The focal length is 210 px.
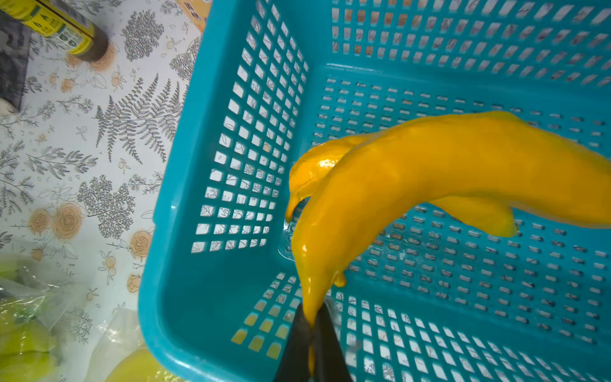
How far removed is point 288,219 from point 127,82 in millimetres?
259

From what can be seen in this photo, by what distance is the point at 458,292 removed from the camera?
18.0 centimetres

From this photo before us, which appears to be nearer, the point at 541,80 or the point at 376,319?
the point at 376,319

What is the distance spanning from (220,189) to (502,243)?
22.6 centimetres

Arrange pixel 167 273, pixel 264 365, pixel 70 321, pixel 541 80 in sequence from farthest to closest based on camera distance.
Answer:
pixel 70 321 > pixel 541 80 > pixel 167 273 > pixel 264 365

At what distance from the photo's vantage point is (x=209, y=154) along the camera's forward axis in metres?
0.126

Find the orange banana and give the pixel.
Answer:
(412, 185)

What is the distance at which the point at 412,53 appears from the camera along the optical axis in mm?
185

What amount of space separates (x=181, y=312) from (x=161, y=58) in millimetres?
278

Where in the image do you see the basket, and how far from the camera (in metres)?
(175, 280), 0.118 metres

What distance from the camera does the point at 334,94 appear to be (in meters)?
0.216

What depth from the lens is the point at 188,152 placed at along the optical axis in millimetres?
119

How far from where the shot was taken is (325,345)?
0.069 metres

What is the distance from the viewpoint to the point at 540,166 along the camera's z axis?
0.317 feet

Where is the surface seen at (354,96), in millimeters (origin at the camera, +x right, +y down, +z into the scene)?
(46, -89, 212)

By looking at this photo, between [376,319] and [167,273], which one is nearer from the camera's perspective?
[167,273]

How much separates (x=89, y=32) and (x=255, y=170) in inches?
11.15

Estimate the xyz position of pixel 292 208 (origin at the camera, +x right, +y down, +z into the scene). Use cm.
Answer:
(-1.4, 1.3, 18.4)

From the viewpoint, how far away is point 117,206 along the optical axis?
0.805 feet
